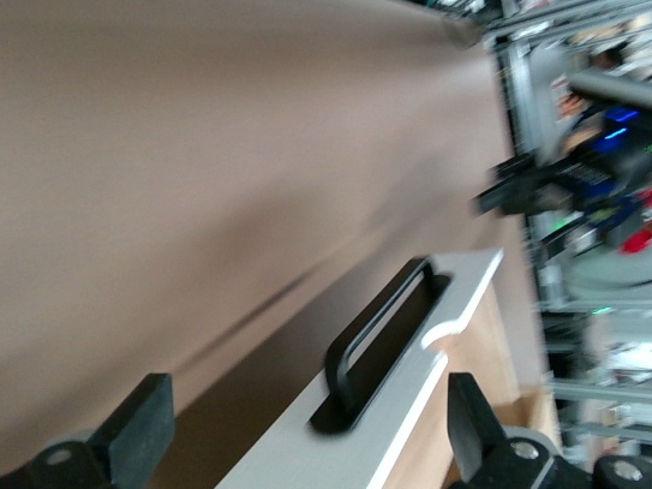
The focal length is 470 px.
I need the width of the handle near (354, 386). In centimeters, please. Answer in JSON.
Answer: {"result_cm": 3.5}
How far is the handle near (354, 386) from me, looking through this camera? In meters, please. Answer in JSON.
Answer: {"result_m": 0.251}
